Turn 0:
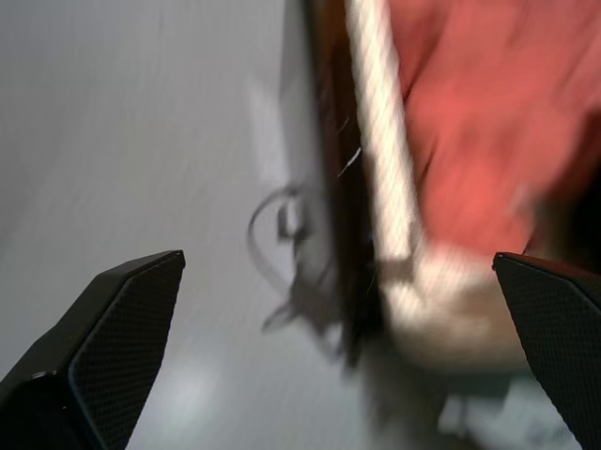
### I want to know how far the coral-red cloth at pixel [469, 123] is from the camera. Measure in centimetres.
26

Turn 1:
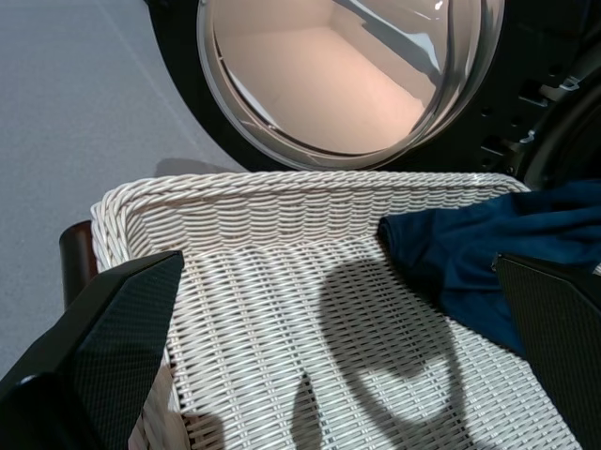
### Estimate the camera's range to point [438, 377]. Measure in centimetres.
30

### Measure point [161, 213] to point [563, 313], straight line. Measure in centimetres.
22

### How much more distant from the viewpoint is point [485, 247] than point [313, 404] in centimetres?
11

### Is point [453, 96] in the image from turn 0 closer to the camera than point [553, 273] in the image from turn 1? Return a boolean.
false

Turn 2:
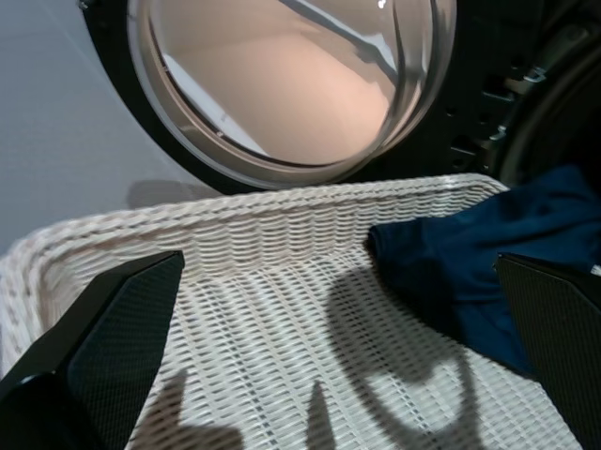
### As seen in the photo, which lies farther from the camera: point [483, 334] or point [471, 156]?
point [471, 156]

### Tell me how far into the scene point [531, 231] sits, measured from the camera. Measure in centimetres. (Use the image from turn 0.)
26

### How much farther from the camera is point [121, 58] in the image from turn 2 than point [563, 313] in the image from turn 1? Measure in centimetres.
27

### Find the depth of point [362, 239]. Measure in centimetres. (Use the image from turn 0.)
27

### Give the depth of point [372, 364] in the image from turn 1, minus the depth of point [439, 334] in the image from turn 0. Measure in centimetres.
8

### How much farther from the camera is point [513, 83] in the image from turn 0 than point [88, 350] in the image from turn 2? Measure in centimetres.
20

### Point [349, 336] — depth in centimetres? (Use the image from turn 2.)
29

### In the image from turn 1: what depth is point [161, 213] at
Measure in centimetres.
24

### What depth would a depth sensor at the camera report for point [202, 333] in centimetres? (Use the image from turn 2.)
25

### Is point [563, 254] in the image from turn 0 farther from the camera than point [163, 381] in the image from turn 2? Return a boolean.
true

